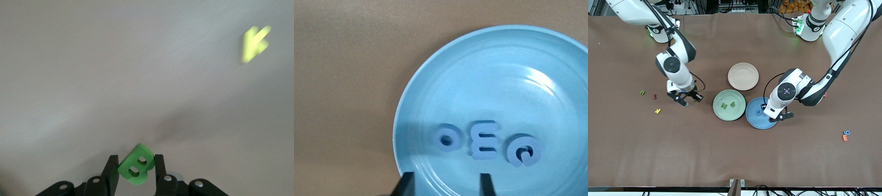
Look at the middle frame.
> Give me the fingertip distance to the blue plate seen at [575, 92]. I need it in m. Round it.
Looks like 0.13 metres.
